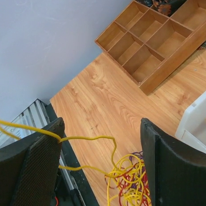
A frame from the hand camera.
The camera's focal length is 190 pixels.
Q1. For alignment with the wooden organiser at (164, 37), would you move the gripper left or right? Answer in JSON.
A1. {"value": "right"}

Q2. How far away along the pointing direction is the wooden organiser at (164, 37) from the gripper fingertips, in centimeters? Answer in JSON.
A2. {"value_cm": 36.1}

